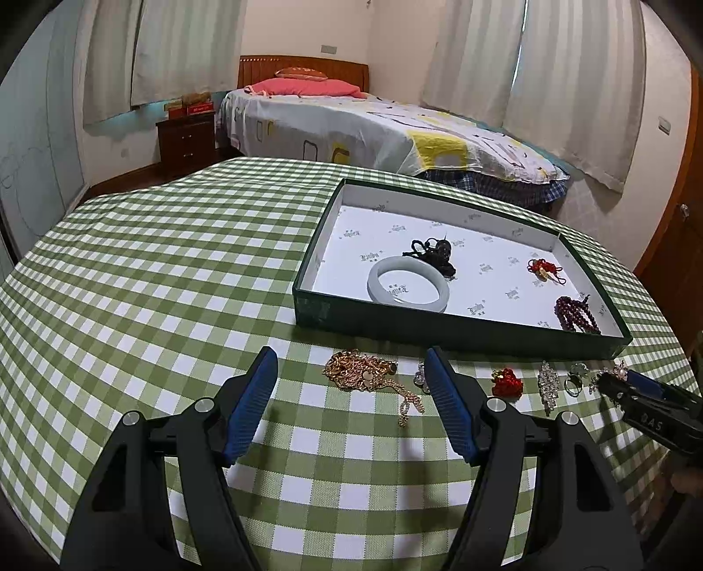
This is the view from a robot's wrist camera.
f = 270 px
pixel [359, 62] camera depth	2187 millimeters
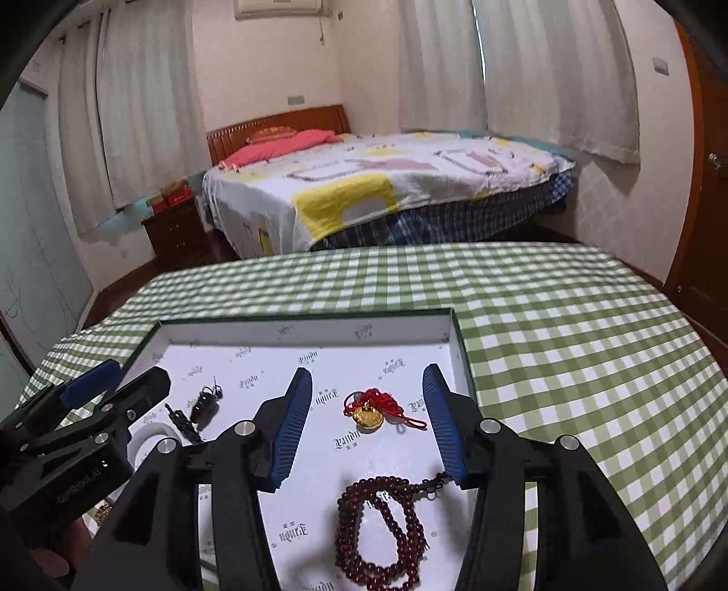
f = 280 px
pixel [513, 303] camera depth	276 millimeters
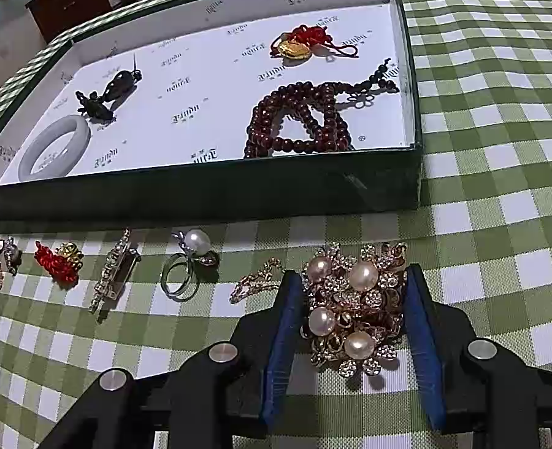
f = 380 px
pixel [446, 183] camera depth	146 millimeters
